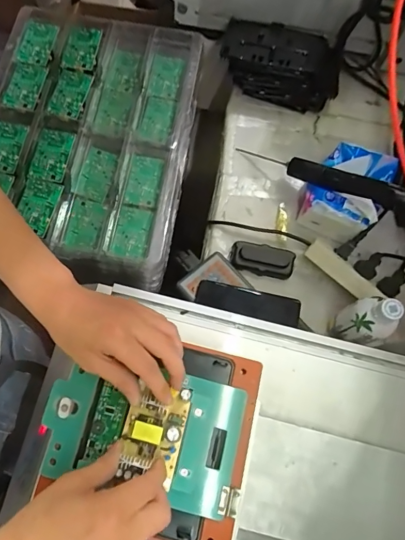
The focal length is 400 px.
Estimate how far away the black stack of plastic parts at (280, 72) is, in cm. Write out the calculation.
Edges: (220, 50), (338, 81)
Physical size ≈ 24.0 cm
Apparent size = √((338 - 220)² + (81 - 50)²) = 122 px
Distance from the camera = focal length × physical size / apparent size = 400 × 24.0 / 122 = 78.7 cm
